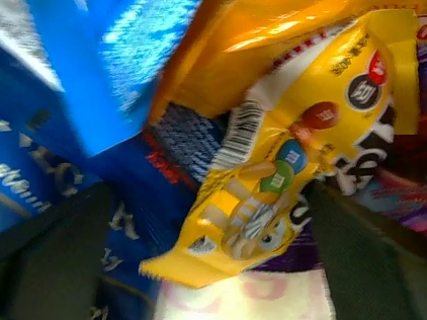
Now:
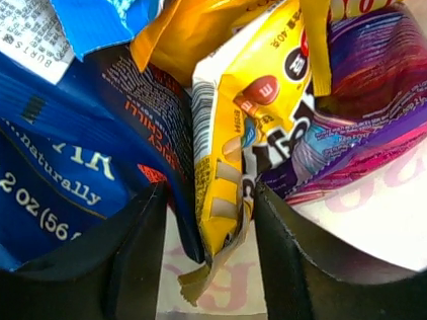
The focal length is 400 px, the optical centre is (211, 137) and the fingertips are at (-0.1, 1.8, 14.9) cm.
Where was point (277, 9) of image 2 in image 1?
[341, 34]
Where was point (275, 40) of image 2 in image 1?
[335, 67]
